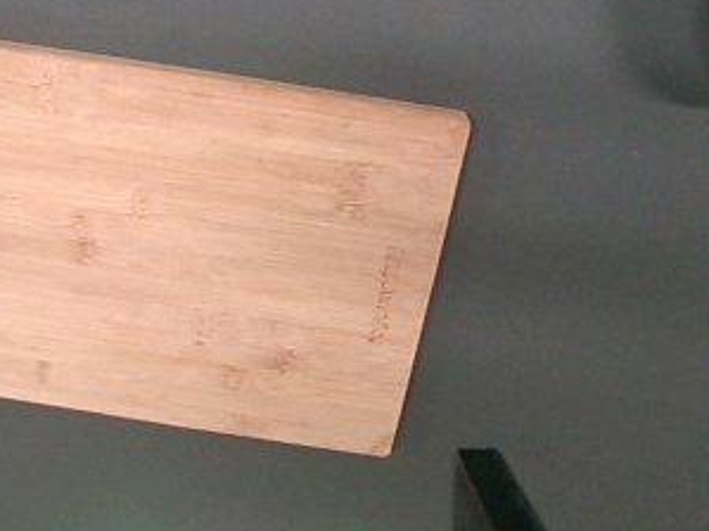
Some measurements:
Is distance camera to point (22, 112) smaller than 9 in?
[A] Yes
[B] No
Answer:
B
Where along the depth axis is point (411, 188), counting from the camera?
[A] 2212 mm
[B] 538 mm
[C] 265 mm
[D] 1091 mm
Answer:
B
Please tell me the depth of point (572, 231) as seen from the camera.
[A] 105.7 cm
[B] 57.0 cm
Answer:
B
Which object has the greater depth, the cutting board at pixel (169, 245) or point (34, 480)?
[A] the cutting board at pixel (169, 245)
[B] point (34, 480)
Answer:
B
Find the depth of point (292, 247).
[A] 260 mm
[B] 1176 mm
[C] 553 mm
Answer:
C
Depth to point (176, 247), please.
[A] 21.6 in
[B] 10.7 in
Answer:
A
